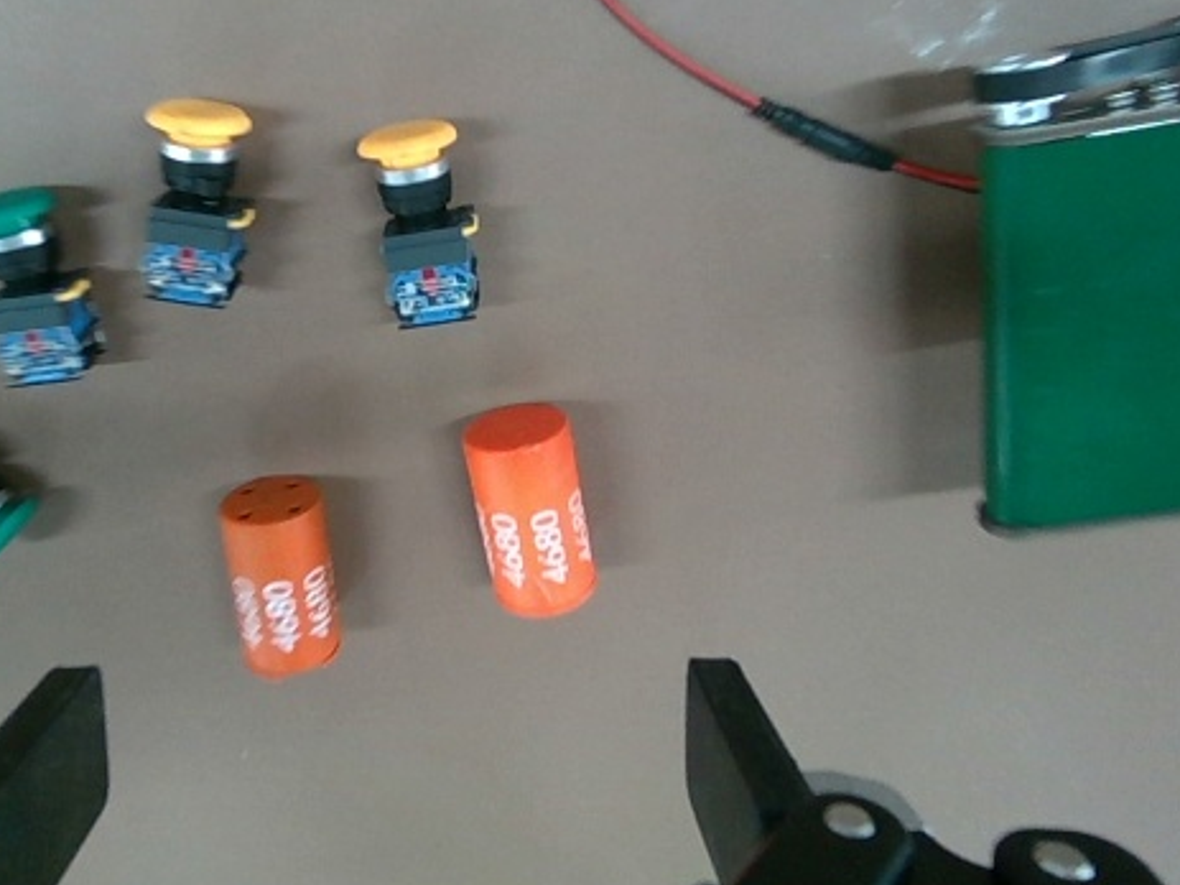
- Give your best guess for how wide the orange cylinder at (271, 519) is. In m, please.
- 0.044 m.
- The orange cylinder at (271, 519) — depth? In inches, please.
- 16.6 in.
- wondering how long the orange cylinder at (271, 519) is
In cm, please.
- 8.8 cm.
